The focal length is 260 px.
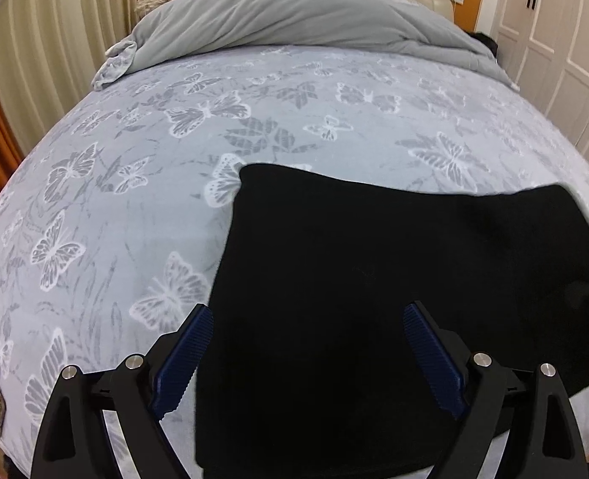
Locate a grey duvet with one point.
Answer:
[308,15]

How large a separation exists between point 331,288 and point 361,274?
0.077ft

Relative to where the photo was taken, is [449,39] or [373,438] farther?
[449,39]

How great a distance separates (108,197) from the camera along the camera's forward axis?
0.267m

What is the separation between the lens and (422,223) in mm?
201

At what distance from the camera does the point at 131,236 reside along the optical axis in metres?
0.232

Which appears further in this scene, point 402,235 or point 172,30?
point 172,30

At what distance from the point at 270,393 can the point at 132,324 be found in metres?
0.132

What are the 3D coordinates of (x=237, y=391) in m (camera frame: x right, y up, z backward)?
(-0.033, -0.085, -0.127)

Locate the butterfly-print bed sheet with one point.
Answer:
[138,172]

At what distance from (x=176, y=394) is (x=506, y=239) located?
267 millimetres

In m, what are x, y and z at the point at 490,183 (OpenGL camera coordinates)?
(0.274, 0.078, -0.287)

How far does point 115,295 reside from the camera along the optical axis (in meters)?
0.193

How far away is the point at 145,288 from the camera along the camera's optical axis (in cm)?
19.9

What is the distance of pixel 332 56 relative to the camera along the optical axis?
2.040 ft

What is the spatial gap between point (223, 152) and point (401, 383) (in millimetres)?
308

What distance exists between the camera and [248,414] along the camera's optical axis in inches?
4.69

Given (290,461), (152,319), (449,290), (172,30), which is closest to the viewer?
(290,461)

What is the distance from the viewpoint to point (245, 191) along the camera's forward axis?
0.223 m
